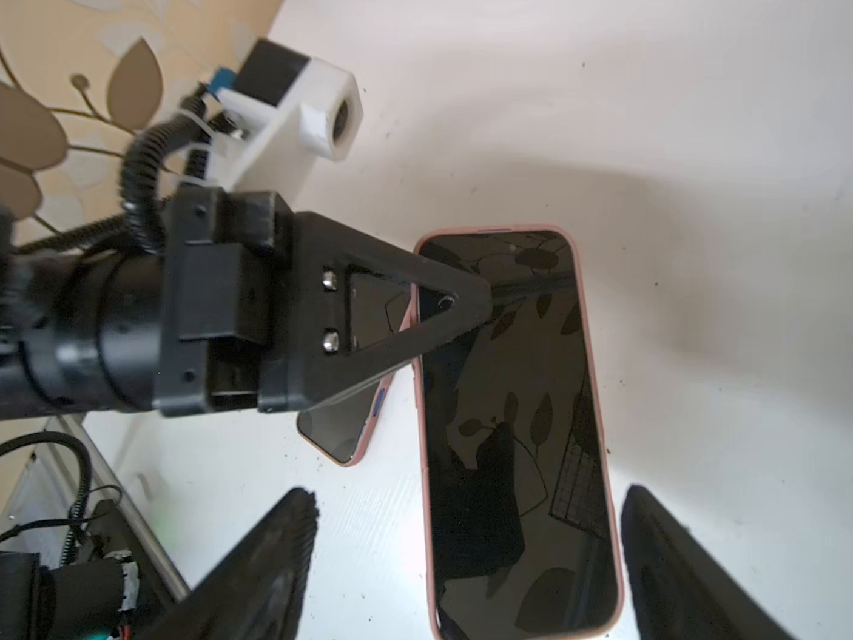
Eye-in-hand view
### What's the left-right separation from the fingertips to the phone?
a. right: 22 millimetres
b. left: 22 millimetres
a

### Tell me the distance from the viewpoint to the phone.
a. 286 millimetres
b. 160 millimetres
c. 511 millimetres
b

